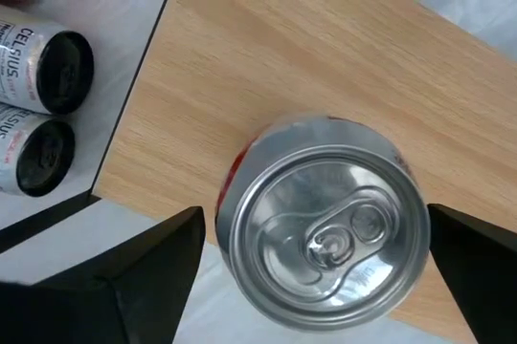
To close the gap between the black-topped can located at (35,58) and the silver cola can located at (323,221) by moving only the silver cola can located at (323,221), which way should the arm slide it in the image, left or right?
Left.
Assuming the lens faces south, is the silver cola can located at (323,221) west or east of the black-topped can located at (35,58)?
West.
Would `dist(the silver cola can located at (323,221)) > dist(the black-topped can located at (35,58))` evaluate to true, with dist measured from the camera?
No.
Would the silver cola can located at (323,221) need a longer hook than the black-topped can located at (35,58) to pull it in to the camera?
No.
